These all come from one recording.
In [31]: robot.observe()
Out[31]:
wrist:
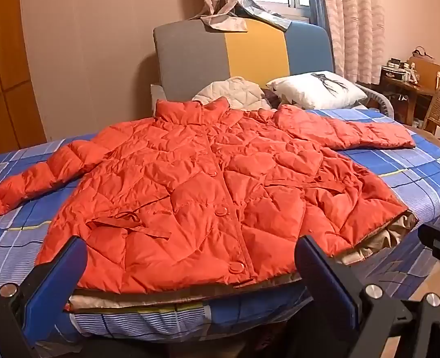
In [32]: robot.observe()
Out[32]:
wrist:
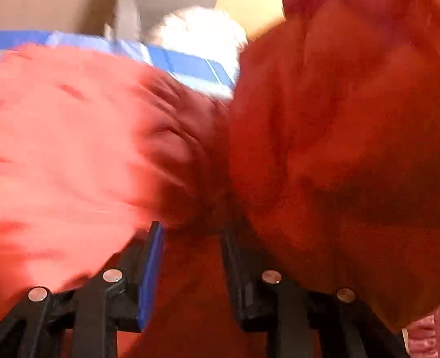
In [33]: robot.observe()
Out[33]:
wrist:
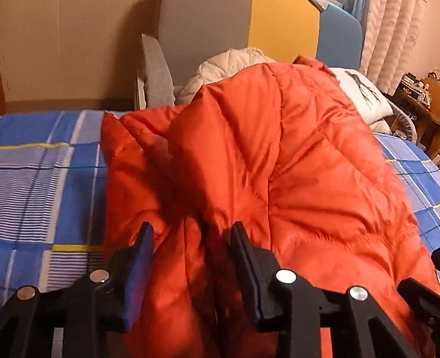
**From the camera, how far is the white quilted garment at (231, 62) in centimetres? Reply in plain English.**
The camera sees the white quilted garment at (231, 62) at a depth of 79 cm.

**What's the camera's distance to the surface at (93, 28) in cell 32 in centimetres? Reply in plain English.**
The z-distance from the camera to the surface at (93, 28) in cell 32 is 109 cm.

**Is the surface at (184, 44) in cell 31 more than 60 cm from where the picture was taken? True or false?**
True.

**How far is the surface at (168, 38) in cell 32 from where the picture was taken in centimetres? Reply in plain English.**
The camera's distance to the surface at (168, 38) in cell 32 comes out to 67 cm.

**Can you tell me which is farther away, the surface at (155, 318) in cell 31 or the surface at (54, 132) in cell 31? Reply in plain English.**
In terms of distance to the camera, between the surface at (155, 318) in cell 31 and the surface at (54, 132) in cell 31 the larger belongs to the surface at (54, 132) in cell 31.

